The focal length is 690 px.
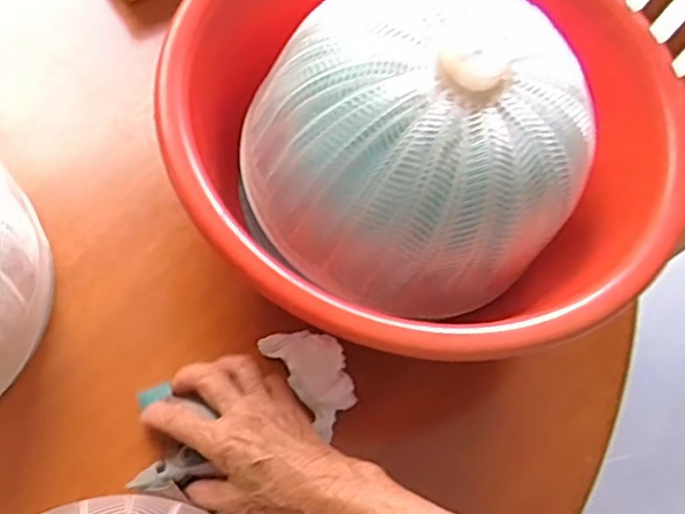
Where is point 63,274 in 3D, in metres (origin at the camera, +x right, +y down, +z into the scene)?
(-0.224, 0.014, 0.528)

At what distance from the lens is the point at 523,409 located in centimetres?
54.4

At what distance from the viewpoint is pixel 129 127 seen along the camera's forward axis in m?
0.603

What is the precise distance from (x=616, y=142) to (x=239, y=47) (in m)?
0.286

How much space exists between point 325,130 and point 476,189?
0.100m

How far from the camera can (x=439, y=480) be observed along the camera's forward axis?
1.690 feet

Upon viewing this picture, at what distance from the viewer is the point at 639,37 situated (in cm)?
56.1

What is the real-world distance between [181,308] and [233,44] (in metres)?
0.203

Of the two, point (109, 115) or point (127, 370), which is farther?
point (109, 115)

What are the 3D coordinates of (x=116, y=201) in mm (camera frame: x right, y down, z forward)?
(-191, -46, 568)

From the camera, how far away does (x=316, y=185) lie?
18.34 inches

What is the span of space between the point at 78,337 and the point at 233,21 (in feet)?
0.865

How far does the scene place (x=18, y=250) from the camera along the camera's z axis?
445mm

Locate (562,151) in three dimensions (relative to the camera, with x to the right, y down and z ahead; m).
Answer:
(0.134, -0.063, 0.482)

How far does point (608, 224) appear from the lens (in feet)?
1.742

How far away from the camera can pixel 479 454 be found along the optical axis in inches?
20.72

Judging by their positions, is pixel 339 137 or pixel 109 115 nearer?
pixel 339 137

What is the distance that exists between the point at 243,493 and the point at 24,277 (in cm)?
21.2

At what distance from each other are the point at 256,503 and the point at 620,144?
37.1 centimetres

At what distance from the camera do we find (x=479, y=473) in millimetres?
524
